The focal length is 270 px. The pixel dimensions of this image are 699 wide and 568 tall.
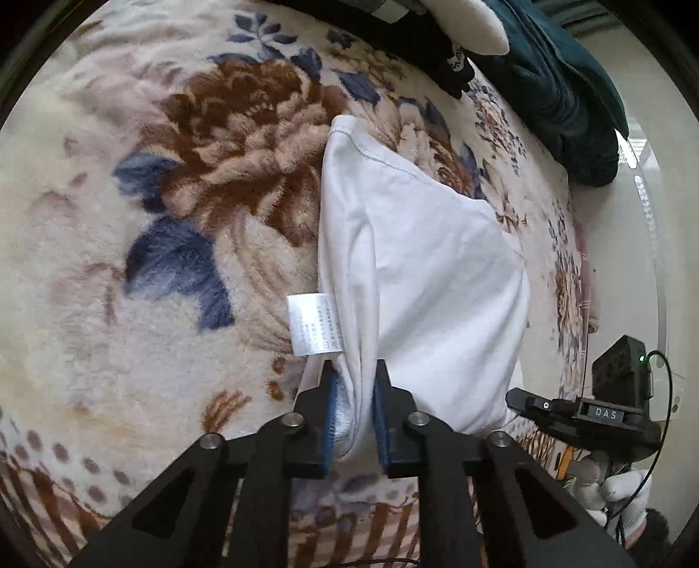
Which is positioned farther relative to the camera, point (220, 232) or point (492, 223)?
point (492, 223)

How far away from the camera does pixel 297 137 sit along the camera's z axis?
14.7 centimetres

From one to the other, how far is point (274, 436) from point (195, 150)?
14.3cm

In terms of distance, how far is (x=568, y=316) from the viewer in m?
0.434

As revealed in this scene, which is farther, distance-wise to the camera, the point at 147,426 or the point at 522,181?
the point at 522,181

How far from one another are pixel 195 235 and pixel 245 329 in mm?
54

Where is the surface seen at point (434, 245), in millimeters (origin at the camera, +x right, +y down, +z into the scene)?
(51, -29, 155)

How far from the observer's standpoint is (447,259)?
0.157 meters

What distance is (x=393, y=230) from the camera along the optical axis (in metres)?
0.149

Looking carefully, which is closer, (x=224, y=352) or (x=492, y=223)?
(x=224, y=352)

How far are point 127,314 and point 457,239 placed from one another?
0.196 metres

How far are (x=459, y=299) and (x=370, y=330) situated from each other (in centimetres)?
7.6

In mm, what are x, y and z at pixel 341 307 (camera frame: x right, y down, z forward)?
(-4, 7, 114)

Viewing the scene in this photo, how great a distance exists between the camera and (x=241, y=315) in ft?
0.406

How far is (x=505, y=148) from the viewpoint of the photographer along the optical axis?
0.334 m

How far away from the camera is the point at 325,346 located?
11.0cm

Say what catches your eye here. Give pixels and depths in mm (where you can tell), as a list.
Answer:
- cream floral plush blanket (131, 306): 94 mm
- dark teal garment (564, 92)
- white garment (420, 262): 147 mm

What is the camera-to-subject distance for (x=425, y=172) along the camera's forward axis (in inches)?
8.44
